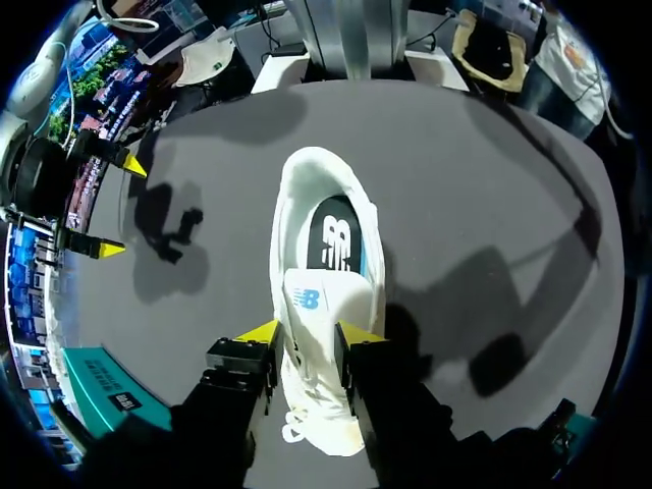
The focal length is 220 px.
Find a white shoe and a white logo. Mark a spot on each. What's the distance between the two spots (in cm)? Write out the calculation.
White shoe: at (347, 257), depth ≈ 19.0 cm
White logo: at (336, 229), depth ≈ 19.7 cm
Gap across the image ≈ 2.6 cm
Depth gap = 19.7 - 19.0 = 0.7 cm
Straight-line distance = √(gap across the image² + depth gap²) = √(2.6² + 0.7²) = 2.7 cm
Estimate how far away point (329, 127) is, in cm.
27.7
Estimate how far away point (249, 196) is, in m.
0.278
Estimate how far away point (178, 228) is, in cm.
29.7
